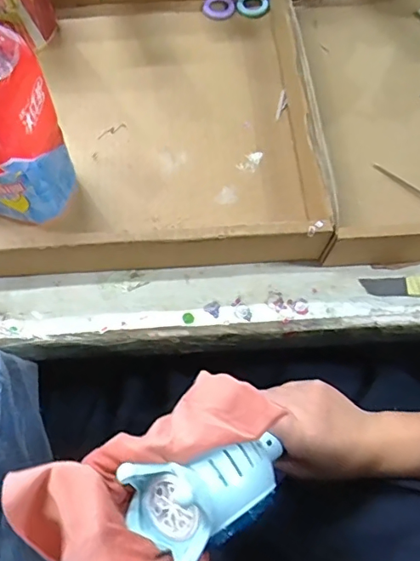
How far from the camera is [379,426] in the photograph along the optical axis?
411 mm

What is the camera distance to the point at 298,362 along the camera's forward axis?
1.833 feet

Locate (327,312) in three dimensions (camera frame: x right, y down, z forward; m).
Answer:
(0.106, 0.029, 0.456)

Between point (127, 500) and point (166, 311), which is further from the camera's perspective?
point (166, 311)

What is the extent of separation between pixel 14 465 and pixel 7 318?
0.415 ft

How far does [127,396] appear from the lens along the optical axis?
22.52 inches

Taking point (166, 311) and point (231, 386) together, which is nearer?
point (231, 386)

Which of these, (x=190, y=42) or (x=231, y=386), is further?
(x=190, y=42)

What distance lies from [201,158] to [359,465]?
1.048 feet

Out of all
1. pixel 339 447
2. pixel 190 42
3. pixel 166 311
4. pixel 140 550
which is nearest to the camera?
pixel 140 550

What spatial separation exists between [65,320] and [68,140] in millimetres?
196

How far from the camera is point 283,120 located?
53.1cm

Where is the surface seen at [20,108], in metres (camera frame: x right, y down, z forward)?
(-0.139, -0.127, 0.357)

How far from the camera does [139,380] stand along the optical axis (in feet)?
1.87

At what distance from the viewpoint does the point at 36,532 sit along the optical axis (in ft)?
0.90

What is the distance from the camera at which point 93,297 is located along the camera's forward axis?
1.483ft

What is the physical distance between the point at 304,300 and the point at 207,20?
1.177 ft

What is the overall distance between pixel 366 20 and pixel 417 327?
0.37 metres

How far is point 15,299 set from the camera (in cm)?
44.9

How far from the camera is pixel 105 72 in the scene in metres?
0.56

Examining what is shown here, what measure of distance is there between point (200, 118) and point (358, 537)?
0.42 m

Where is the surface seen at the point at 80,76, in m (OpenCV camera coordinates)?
(-0.147, -0.230, 0.552)

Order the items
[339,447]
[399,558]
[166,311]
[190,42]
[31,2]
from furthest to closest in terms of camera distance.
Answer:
[190,42], [31,2], [166,311], [339,447], [399,558]
